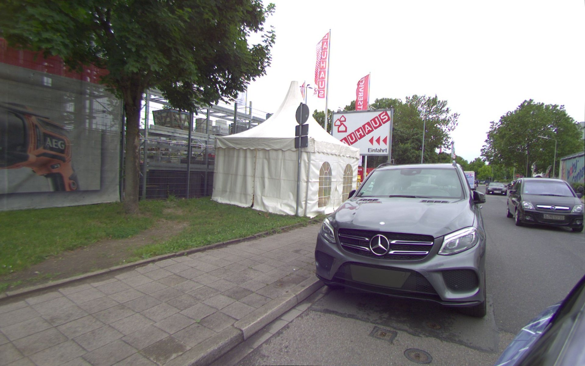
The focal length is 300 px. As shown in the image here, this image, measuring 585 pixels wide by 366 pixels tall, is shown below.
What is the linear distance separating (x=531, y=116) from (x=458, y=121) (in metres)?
21.8

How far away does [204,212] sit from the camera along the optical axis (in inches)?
335

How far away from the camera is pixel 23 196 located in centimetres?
727

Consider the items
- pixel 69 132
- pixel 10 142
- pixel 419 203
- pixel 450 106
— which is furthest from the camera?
pixel 450 106

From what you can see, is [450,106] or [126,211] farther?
[450,106]

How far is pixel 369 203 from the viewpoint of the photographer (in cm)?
397

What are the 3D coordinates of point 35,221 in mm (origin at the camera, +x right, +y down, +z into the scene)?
(-4946, 789, 5910)

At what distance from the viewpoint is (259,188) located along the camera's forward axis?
10029mm

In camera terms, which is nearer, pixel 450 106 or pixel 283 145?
pixel 283 145

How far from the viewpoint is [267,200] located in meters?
9.72

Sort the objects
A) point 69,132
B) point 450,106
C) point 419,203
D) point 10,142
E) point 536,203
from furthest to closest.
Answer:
1. point 450,106
2. point 536,203
3. point 69,132
4. point 10,142
5. point 419,203

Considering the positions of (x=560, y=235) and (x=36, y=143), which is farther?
(x=560, y=235)

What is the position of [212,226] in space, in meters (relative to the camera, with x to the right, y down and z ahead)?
(-1.68, 1.01, 6.70)

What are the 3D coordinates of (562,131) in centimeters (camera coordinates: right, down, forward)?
(6426, -1070, 7085)

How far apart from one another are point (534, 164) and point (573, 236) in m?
89.4

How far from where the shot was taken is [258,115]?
49.0 ft

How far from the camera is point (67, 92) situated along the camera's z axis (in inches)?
310

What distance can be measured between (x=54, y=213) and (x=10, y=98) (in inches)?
109

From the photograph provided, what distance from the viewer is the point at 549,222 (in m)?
9.20

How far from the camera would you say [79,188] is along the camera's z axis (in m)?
8.28

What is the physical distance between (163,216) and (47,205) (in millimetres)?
2887

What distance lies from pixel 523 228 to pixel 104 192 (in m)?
12.5

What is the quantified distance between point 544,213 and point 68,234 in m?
12.2
